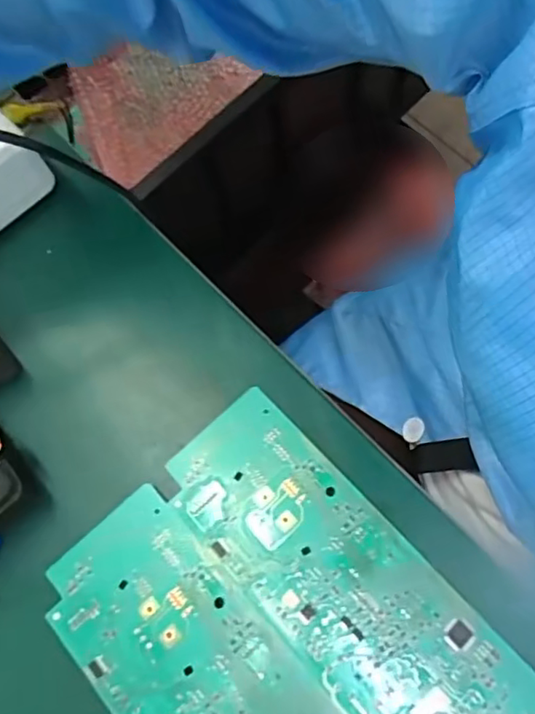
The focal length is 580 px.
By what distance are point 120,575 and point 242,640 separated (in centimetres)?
7.5

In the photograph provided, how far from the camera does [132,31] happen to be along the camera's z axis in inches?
12.41

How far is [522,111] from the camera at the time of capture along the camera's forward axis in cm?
20.1

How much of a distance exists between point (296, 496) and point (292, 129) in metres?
0.515

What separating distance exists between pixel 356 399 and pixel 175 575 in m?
0.244

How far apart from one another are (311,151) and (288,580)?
57.7cm

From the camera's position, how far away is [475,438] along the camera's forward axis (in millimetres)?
376

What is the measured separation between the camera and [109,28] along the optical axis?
0.311m

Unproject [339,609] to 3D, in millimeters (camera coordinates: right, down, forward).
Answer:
(42, 132, 307)

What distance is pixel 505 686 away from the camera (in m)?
0.280

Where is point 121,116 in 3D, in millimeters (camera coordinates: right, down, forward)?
(-193, -343, 853)

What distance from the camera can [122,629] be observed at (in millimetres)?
321

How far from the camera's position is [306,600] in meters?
0.311

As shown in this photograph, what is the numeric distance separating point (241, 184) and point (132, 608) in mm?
559

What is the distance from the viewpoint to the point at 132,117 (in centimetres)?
86.1

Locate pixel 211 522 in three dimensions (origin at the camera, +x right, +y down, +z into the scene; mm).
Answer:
(-26, 91, 334)

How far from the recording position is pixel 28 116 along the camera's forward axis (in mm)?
442

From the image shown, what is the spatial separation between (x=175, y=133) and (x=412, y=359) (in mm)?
581
